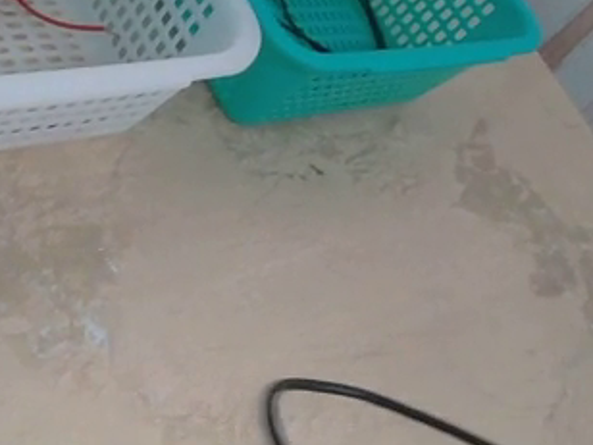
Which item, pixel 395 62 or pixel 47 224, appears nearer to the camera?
pixel 47 224

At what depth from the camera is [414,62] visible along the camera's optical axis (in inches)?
18.84

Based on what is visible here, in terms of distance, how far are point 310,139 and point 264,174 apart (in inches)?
2.35

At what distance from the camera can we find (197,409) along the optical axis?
39.5cm

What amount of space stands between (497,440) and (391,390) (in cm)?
8.3

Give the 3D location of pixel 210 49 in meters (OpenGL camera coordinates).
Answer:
(-0.048, 0.096, -0.420)

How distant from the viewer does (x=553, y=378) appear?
0.553 metres

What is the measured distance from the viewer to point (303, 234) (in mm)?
503

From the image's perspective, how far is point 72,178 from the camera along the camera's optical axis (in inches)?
17.00

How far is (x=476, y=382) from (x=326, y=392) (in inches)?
4.80

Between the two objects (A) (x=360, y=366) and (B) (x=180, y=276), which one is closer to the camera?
(B) (x=180, y=276)

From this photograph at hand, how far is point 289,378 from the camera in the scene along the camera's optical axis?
1.431 feet

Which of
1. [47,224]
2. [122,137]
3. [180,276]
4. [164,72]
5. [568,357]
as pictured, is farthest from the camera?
[568,357]

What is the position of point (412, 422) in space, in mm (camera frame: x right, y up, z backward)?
(71, -124, -466)

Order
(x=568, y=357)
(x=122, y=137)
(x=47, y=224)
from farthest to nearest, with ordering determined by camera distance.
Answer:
(x=568, y=357), (x=122, y=137), (x=47, y=224)

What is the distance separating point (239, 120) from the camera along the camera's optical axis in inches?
20.48

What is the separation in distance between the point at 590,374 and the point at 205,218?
1.040 feet

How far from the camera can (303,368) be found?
44.5cm

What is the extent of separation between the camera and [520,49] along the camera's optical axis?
0.557m

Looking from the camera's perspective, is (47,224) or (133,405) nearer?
(133,405)

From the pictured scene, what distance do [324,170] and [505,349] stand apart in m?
0.180

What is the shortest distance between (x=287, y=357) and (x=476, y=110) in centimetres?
34.3

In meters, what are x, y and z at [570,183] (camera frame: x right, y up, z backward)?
(0.243, 0.033, -0.700)
